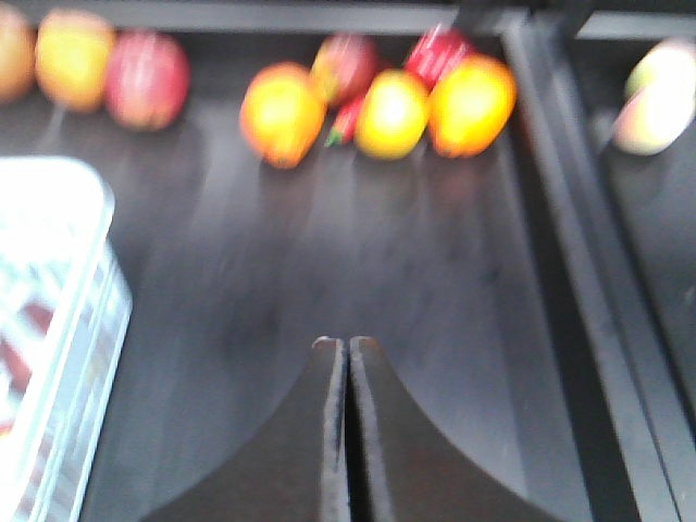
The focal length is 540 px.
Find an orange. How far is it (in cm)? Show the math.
Location: (284, 109)
Opposite edges: (246, 95), (319, 131)
Apparent span = √((319 − 246)² + (131 − 95)²) = 81 px
True span ≈ 8.9 cm
Distance = focal length × true span ÷ apparent span = 540 × 8.9 ÷ 81 = 59.3 cm
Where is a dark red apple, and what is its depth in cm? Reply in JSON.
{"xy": [148, 71], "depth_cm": 61.9}
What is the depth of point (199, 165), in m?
0.636
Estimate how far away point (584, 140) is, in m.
0.569
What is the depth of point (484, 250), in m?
0.557
